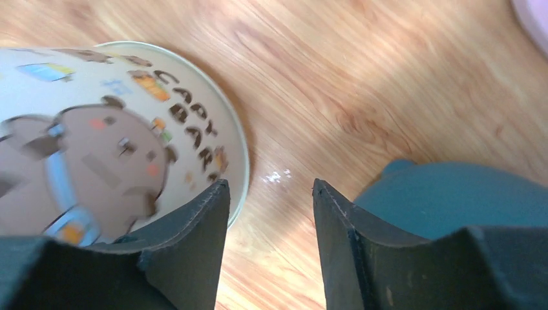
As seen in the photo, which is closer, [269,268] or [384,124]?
[384,124]

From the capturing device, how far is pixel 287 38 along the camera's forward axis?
0.257 metres

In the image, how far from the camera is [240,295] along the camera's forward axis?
363 millimetres

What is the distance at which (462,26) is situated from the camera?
23.3 cm

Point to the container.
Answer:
[97,161]

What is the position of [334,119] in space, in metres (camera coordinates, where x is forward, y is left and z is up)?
(0.274, -0.062, 0.034)

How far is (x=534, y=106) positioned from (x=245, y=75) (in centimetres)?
26.2

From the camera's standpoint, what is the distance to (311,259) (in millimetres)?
329

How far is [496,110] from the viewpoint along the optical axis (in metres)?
0.248

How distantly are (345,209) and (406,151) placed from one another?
205mm

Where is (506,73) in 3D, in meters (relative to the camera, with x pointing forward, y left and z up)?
(0.238, -0.204, 0.069)

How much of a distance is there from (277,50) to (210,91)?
7.5 centimetres

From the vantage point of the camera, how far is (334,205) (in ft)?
0.337

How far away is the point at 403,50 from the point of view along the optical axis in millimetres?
245

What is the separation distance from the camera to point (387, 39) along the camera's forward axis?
244 mm

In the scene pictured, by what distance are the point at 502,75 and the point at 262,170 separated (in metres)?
0.237

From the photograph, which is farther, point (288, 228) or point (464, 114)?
point (288, 228)
